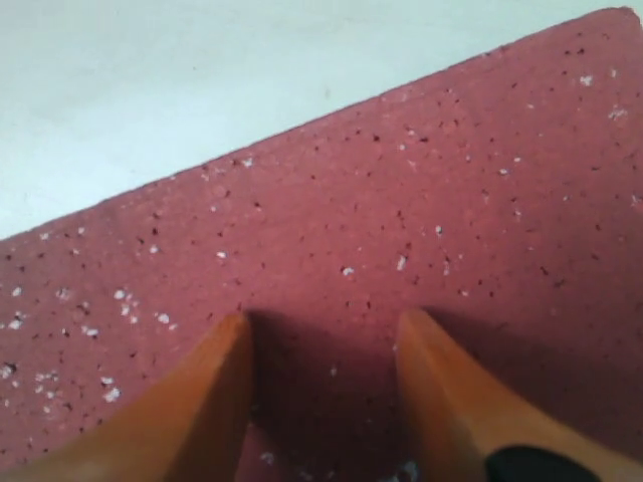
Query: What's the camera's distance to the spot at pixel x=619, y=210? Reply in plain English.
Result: Roughly 11.9 centimeters.
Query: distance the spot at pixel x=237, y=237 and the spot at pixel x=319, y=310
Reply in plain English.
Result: About 2.7 centimeters.
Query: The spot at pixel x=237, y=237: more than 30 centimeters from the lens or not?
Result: no
